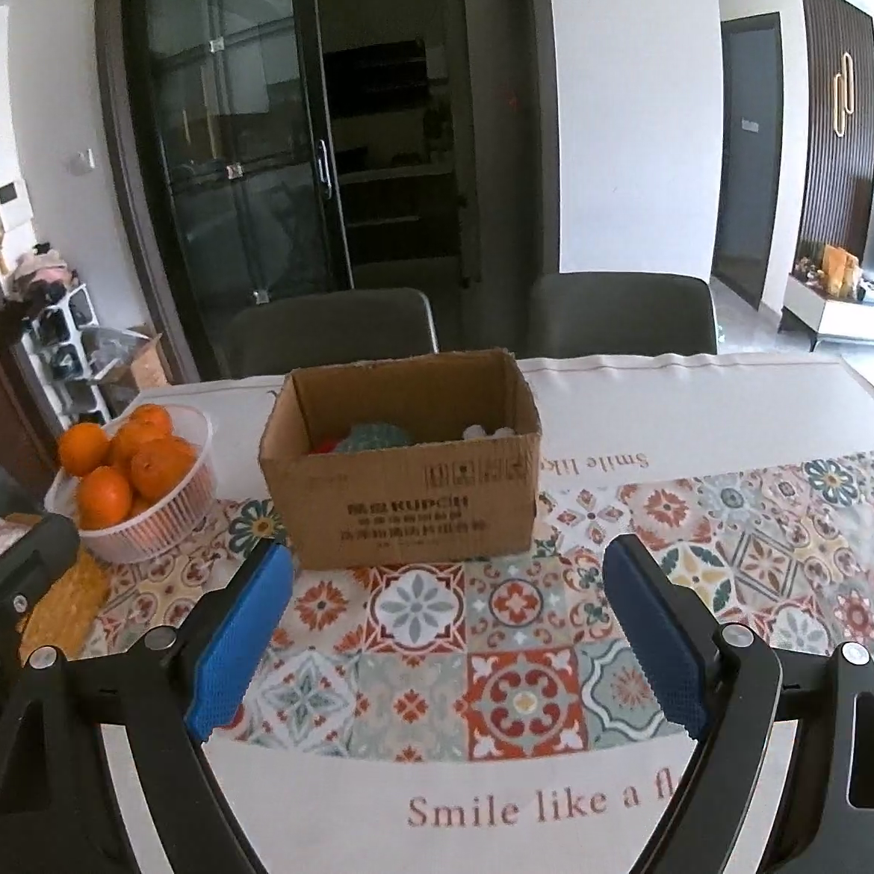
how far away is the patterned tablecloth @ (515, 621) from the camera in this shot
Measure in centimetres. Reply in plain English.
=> Looking through the camera, the patterned tablecloth @ (515, 621) is about 38.5 centimetres away.
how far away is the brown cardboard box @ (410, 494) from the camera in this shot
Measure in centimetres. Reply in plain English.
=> Looking through the camera, the brown cardboard box @ (410, 494) is about 38.0 centimetres away.
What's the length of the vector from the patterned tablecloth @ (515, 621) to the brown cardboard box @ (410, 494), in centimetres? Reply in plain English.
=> Measured point to point, the patterned tablecloth @ (515, 621) and the brown cardboard box @ (410, 494) are 15.1 centimetres apart.
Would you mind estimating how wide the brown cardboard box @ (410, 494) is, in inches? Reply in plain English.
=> For the brown cardboard box @ (410, 494), the width is 9.0 inches.
